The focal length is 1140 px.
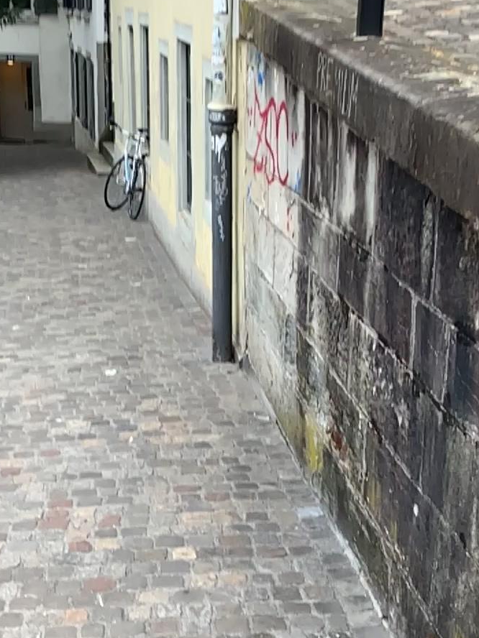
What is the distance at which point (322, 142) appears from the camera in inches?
158

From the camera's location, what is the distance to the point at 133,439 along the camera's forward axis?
15.7 feet

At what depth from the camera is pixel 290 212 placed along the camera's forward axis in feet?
14.9

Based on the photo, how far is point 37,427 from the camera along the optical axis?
4.95 m

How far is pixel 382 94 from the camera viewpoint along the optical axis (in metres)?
2.95

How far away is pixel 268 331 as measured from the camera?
498 cm

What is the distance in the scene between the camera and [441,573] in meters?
2.76

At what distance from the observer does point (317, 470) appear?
4.28 m

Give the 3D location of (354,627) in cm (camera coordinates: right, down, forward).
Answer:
(33, 88, 325)

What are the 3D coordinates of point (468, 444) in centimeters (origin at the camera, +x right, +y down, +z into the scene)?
(51, 28, 255)

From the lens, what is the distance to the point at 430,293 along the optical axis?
9.19 feet
